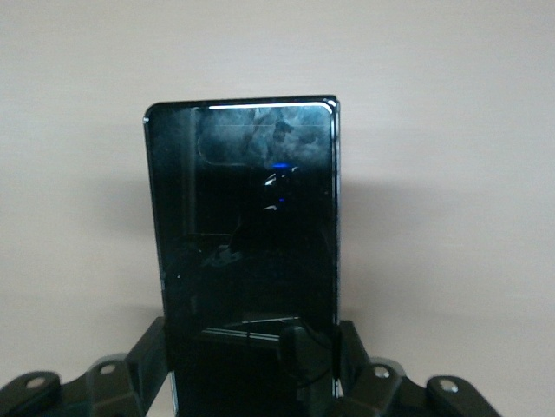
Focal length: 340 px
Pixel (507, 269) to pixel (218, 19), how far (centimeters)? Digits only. 19.2
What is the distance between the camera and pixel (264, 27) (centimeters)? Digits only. 16.1
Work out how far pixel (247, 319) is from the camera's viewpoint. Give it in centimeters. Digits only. 13.7
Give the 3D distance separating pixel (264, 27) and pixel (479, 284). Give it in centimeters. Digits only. 16.8
